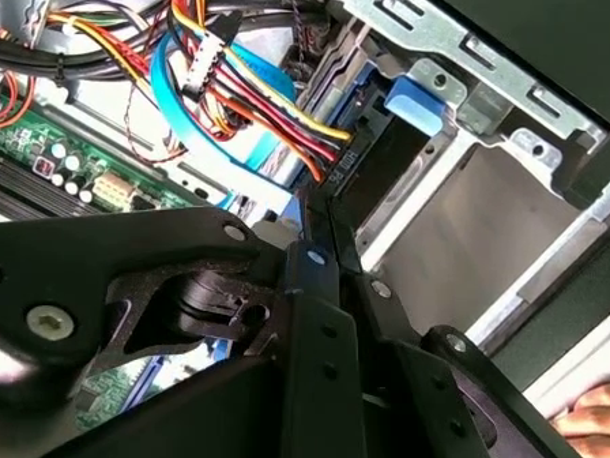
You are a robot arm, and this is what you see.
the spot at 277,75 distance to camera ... 20.7 centimeters
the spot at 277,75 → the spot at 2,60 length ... 12.7 centimeters
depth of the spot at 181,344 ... 11.0 centimeters
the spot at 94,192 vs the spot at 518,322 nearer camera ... the spot at 518,322
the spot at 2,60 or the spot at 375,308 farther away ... the spot at 2,60
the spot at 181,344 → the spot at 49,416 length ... 4.2 centimeters
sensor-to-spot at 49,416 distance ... 6.9 centimeters
